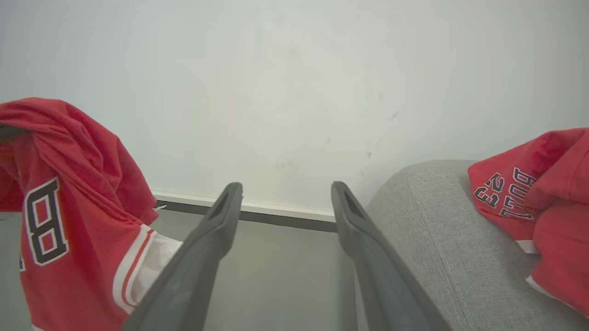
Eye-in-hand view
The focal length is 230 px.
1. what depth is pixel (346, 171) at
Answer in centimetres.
51.3 cm
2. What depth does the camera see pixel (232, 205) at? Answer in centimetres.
10.0 cm
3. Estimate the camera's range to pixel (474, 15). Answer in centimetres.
32.8 cm
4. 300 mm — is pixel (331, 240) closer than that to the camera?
No
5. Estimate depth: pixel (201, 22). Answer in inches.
15.9 in
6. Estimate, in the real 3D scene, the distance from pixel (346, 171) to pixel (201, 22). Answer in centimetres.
40.5 cm
